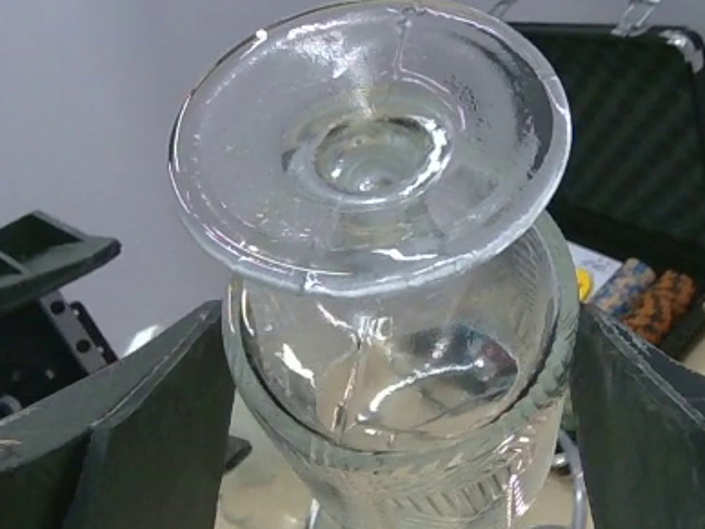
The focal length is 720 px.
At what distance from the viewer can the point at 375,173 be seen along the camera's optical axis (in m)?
0.099

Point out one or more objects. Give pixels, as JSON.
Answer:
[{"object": "glass", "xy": [380, 329]}]

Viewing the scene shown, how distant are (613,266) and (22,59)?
64.7cm

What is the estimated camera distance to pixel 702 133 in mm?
516

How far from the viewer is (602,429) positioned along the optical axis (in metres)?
0.112

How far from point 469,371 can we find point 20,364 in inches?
9.81

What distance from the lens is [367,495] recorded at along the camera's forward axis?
13.2 centimetres

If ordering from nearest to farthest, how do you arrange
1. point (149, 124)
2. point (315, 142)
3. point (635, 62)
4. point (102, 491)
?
point (102, 491), point (315, 142), point (635, 62), point (149, 124)

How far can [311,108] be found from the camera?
0.105m

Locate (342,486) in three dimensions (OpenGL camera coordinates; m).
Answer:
(-0.002, -0.039, -0.130)

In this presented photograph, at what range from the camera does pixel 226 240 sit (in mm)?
94

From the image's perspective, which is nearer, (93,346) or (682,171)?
(93,346)

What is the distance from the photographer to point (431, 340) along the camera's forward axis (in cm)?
11.6

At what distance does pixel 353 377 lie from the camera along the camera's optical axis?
0.118 m

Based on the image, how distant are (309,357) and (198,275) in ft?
2.777

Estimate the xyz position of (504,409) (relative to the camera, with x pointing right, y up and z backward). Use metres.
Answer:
(0.025, -0.024, -0.116)
